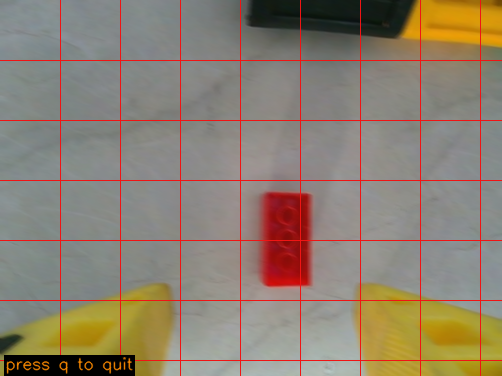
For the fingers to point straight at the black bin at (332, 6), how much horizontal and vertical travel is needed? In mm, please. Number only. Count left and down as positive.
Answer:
(-51, -81)
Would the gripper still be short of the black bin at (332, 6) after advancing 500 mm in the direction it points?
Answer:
No.
